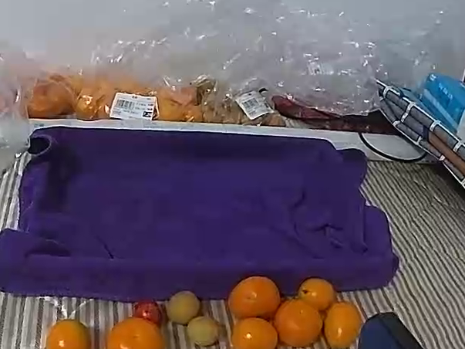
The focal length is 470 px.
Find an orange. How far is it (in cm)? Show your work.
Location: (133, 343)
Edge pixels: (106, 345), (163, 345)
Size in pixels = 163 - 106 = 57 px
Physical size ≈ 4.0 cm
Distance = focal length · physical size / size in pixels = 470 · 4.0 / 57 = 33.0 cm
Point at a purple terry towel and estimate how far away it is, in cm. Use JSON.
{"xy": [124, 214], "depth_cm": 46.6}
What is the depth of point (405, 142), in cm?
58.9
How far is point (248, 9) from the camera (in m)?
0.64
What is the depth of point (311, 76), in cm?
62.6
